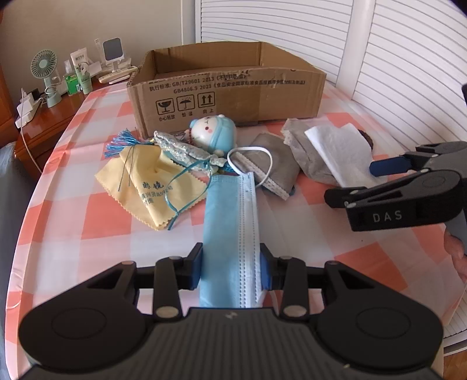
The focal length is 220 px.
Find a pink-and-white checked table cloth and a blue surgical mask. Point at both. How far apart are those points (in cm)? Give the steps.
Pink-and-white checked table cloth: at (96, 234), depth ≈ 17.3 cm
Blue surgical mask: at (228, 222), depth ≈ 15.6 cm
Gap across the image ≈ 12.4 cm
Depth gap = 17.3 - 15.6 = 1.7 cm
Distance = √(gap across the image² + depth gap²) = √(12.4² + 1.7²) = 12.5 cm
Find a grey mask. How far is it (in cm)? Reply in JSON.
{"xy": [266, 163], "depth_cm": 20.8}
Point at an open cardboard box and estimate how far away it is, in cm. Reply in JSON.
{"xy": [233, 96], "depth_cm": 24.3}
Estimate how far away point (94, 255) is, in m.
0.159
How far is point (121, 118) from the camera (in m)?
0.301
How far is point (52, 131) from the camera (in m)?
0.413
